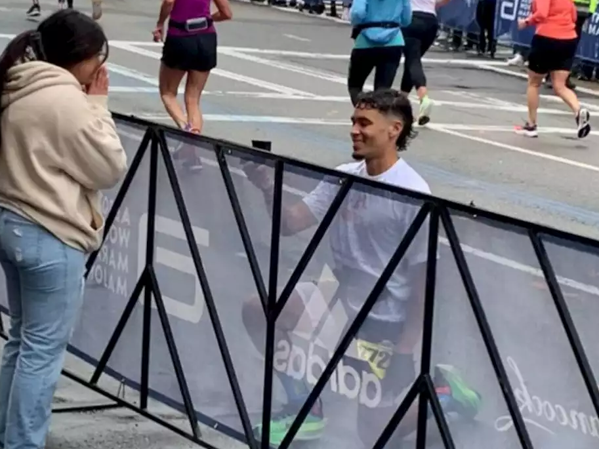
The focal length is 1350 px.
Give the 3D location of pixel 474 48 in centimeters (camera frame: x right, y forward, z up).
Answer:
(313, 2428, 315)

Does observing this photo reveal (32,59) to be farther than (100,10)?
No

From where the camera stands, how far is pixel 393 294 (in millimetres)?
4062

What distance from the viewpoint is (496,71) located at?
2122 centimetres

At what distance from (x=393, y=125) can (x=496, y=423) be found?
1734mm

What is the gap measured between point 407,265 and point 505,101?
13839mm

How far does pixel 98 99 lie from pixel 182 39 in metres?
6.03

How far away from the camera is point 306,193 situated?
170 inches

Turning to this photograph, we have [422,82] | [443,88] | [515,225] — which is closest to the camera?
[515,225]

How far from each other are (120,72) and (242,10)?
11873 mm

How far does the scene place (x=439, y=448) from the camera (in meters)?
4.00

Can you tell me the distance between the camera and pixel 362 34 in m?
11.8

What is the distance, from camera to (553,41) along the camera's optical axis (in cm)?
1382

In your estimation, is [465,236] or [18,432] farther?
[18,432]

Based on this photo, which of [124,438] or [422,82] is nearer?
[124,438]

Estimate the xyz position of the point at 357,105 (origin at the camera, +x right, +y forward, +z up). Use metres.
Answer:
(0.23, 5.40, 0.48)

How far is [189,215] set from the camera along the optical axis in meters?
4.85

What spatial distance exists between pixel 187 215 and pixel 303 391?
2.69ft

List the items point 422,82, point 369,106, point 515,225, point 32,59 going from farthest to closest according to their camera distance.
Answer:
point 422,82 > point 369,106 > point 32,59 > point 515,225

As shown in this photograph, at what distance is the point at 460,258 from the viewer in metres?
3.82

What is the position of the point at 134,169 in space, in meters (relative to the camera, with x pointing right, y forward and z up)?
(-0.63, 5.10, 0.21)

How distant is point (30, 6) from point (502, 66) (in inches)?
358

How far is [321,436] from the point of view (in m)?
4.40
